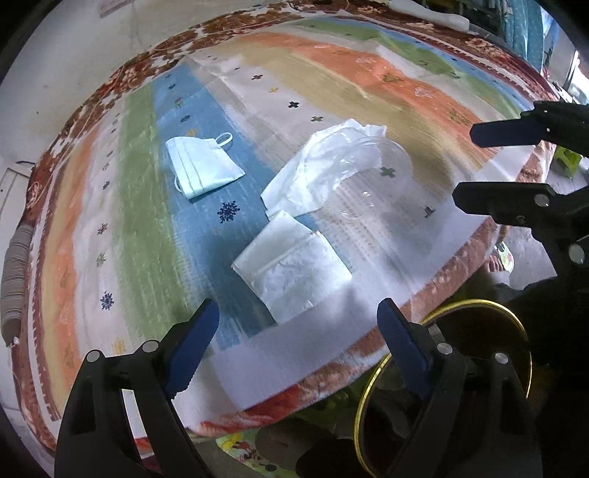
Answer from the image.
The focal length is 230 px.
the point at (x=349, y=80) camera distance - 27.9 centimeters
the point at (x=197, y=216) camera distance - 21.0 centimeters
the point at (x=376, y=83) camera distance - 27.2 centimeters
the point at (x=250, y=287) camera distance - 16.8 centimeters
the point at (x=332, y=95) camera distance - 26.6 centimeters
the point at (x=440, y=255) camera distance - 16.1 centimeters
